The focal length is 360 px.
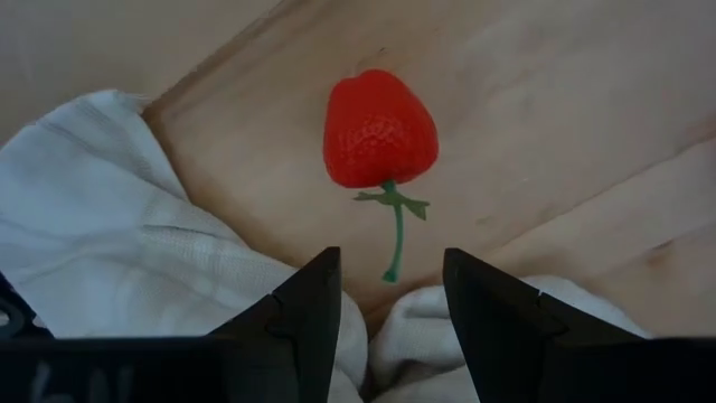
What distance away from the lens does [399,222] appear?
0.165m

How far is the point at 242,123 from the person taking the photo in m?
0.142

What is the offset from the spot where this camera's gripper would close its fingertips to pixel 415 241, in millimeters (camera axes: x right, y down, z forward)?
(16, -2, 62)

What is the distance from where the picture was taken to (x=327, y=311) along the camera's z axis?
0.081 metres

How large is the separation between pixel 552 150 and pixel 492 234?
0.150 ft

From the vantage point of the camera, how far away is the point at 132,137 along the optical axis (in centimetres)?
13.4

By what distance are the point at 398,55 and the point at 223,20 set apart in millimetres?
63

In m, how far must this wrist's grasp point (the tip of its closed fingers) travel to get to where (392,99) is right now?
0.053

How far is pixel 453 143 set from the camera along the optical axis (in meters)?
0.151

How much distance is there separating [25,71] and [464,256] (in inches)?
6.42

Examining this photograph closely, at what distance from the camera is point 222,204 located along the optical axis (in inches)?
6.15

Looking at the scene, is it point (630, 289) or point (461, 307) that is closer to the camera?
point (461, 307)

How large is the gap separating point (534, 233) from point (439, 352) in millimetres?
72

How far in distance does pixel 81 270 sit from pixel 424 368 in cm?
14.7

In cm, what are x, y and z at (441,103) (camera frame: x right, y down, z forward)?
(3.2, -4.0, 14.3)

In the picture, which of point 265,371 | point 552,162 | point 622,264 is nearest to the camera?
point 265,371

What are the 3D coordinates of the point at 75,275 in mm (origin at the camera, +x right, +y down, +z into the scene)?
(-110, 27, 138)

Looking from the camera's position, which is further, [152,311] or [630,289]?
[630,289]

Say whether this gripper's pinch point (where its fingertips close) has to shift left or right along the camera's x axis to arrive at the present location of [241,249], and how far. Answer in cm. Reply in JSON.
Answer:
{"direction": "left", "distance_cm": 6.0}

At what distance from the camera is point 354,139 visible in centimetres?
11.3

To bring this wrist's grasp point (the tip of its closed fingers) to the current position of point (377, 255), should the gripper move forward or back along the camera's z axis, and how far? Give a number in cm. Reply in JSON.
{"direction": "forward", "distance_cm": 6.4}

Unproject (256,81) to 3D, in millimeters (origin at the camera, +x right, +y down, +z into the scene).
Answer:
(-39, -46, 135)

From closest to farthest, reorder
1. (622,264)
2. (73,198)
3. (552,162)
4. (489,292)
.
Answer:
(489,292)
(73,198)
(552,162)
(622,264)

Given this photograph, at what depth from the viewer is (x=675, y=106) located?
149mm

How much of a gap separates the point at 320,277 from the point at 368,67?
8.6cm

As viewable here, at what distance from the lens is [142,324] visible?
0.467ft

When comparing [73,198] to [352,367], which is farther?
[352,367]
